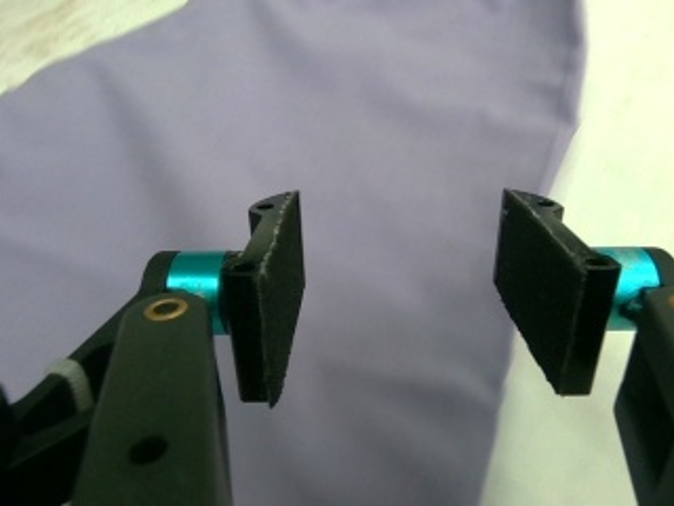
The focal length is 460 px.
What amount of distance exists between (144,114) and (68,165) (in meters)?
0.04

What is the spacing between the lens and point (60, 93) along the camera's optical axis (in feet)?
0.71

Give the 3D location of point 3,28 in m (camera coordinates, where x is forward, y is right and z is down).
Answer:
(0.253, -0.177, -0.119)

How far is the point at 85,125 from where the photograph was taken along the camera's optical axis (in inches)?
7.92

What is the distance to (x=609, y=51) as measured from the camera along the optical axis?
8.04 inches

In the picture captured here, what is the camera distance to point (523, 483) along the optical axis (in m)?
0.11

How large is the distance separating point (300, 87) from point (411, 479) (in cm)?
16.3

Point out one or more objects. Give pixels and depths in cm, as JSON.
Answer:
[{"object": "purple cloth", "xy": [234, 127], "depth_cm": 19.3}]

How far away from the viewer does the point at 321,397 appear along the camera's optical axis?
126mm

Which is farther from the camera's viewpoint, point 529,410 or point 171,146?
point 171,146

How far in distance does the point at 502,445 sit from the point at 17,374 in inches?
5.40

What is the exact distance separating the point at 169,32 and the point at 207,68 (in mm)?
41

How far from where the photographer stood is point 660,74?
0.630 ft

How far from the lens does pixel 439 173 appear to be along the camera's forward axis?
0.17 meters

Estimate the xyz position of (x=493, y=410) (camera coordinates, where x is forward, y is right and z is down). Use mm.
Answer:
(119, 42, 42)

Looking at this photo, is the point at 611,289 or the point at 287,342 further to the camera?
the point at 287,342

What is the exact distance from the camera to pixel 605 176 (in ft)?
0.53

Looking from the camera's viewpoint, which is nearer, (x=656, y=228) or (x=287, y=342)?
(x=287, y=342)
